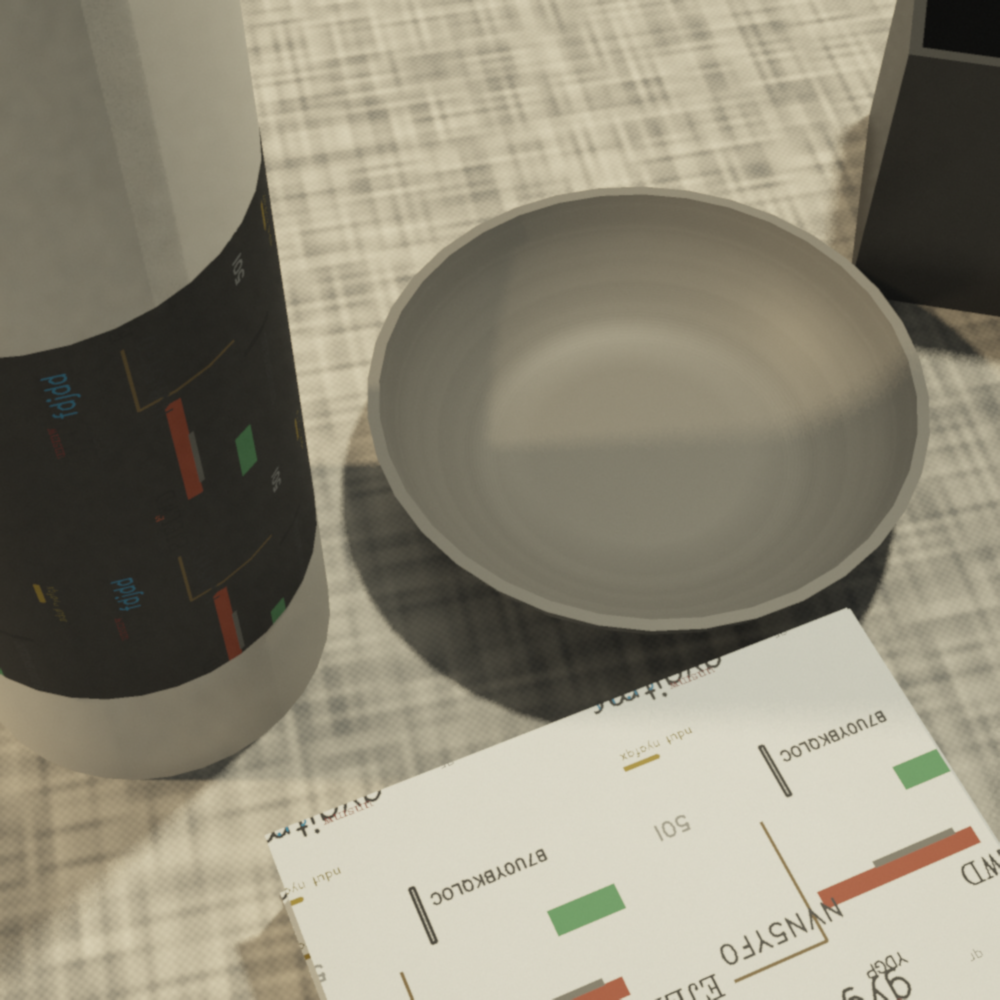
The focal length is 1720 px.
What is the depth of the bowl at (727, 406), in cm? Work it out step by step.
Physical span ≈ 13.9 cm
Edge pixels: (369, 422), (928, 398)
Span in the image = √((928 - 369)² + (422 - 398)²) = 560 px
Distance from the camera = focal length × physical span / span in the image = 1720 × 13.9 / 560 = 42.7 cm
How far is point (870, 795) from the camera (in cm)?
36.7
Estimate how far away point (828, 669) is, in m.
0.384
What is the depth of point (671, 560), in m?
0.435
